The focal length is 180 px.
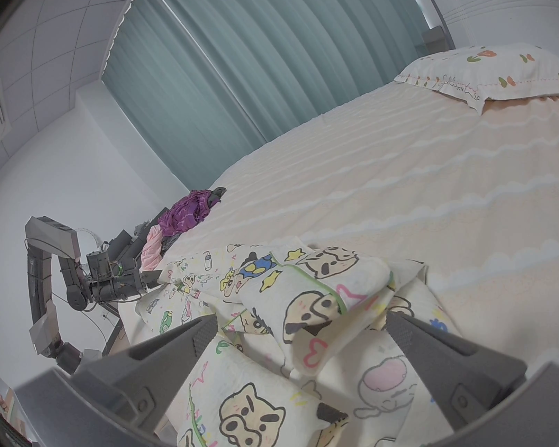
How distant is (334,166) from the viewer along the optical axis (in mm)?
341

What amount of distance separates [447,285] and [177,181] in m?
3.05

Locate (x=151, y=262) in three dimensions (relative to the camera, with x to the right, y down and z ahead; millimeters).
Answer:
(-555, 163, 682)

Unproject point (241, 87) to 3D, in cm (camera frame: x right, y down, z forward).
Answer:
(-36.1, -120.6, 136.6)

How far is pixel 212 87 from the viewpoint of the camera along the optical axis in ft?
4.67

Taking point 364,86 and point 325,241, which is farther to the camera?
point 364,86

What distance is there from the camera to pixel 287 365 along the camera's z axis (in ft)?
0.42

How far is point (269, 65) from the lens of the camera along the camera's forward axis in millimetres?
1171

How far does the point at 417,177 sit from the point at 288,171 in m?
0.34

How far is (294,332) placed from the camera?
0.08m

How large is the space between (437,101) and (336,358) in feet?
1.83

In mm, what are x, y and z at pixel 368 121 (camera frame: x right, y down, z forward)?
(250, -298, 440)

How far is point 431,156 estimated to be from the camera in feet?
0.62

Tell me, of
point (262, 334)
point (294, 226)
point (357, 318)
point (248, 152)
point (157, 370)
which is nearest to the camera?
point (157, 370)

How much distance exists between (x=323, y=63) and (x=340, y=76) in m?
0.17

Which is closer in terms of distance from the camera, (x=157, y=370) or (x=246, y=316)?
(x=157, y=370)

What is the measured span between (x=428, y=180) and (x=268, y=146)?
118.5cm

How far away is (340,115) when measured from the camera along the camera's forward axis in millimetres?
731

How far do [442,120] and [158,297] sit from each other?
70.8cm

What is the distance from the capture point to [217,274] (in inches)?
11.06

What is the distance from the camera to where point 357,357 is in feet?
0.33

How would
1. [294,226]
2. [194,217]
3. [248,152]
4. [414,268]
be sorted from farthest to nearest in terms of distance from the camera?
[248,152], [194,217], [294,226], [414,268]

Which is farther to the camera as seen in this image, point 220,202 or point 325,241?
point 220,202
